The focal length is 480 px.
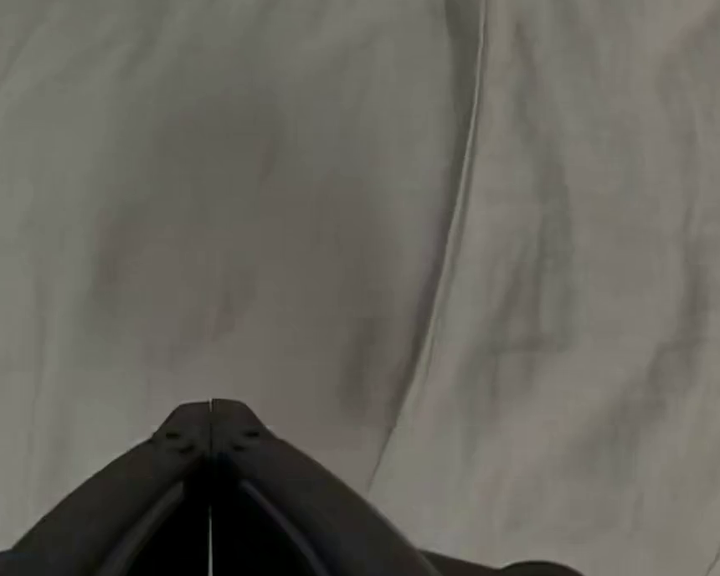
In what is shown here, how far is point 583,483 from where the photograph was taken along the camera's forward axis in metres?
0.14

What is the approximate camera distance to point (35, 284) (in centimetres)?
15.9

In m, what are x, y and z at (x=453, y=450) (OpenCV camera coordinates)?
(0.031, 0.051, 0.146)

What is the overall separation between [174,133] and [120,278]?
6.1cm

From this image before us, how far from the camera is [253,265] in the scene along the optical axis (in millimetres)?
158

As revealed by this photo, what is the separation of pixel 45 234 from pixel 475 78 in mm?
183

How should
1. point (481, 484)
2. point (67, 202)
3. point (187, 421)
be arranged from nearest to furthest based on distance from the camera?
point (187, 421) → point (481, 484) → point (67, 202)

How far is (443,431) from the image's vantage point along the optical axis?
0.15 meters

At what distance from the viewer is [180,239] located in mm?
161

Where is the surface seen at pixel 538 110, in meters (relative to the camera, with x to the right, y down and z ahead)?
(0.069, -0.061, 0.164)

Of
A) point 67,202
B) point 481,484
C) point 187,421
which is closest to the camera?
point 187,421

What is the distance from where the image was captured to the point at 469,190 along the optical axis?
16.0 centimetres

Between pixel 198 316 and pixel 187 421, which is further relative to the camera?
pixel 198 316

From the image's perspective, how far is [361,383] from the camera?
151 mm

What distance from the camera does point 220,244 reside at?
0.16m

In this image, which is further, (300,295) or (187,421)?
(300,295)

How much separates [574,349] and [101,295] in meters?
0.17

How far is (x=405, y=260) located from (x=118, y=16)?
0.583ft

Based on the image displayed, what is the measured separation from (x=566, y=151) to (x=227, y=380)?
14.2cm

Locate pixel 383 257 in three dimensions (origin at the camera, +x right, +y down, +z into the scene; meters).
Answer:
(0.008, -0.010, 0.157)

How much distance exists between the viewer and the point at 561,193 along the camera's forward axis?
15.9cm

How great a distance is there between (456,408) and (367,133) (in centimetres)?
9.7

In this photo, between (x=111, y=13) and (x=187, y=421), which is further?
(x=111, y=13)
